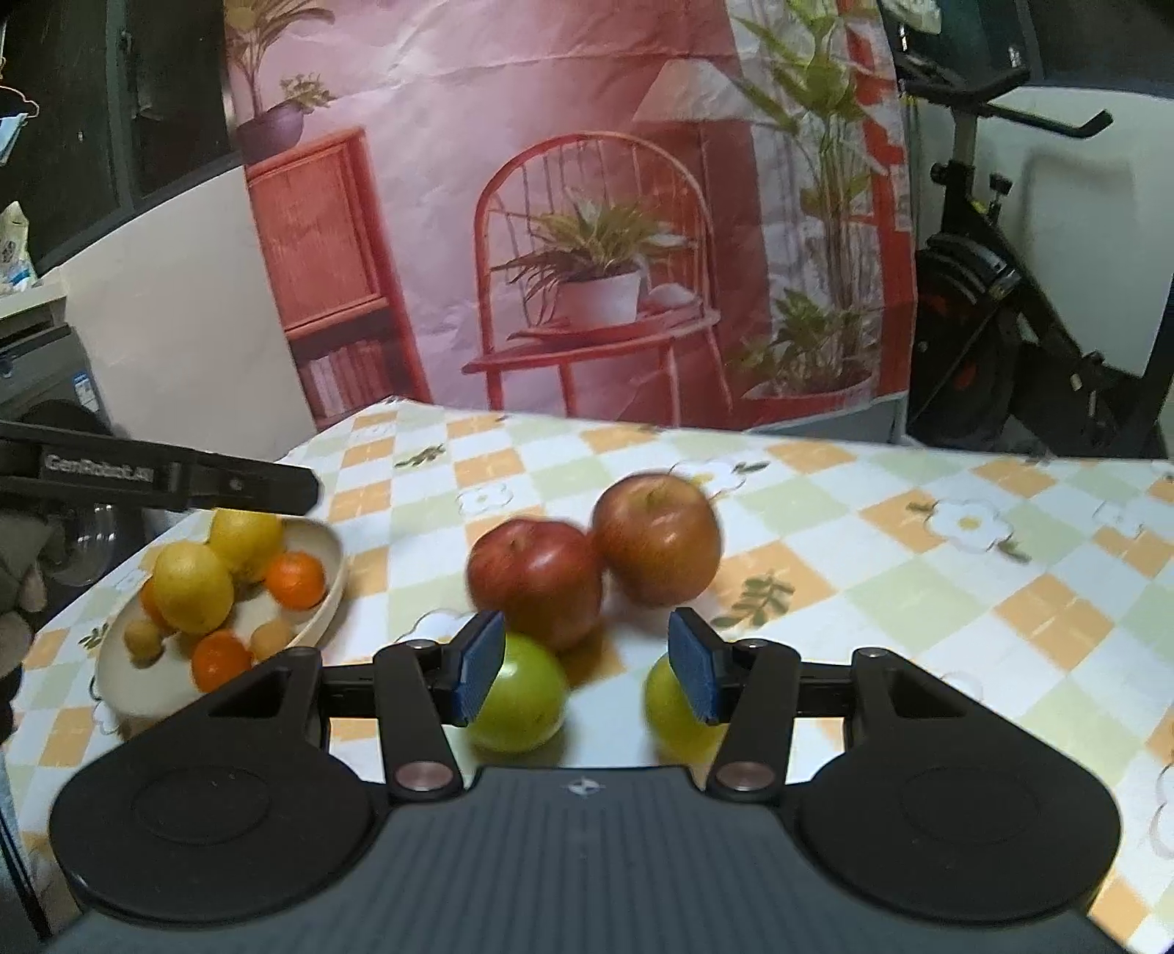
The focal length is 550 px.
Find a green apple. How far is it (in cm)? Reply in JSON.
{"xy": [519, 717], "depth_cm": 17.9}
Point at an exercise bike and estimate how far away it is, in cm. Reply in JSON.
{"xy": [1000, 376], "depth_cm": 90.4}
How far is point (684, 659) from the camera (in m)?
0.12
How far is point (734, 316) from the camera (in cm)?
94.1
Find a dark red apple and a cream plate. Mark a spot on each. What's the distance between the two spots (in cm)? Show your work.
Dark red apple: at (540, 571), depth ≈ 21.6 cm
Cream plate: at (156, 690), depth ≈ 23.5 cm
Difference across the image ≈ 25.4 cm
Depth difference = 23.5 − 21.6 = 1.9 cm
Distance = √(difference across the image² + depth difference²) = √(25.4² + 1.9²) = 25.5 cm
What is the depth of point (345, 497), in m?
0.43
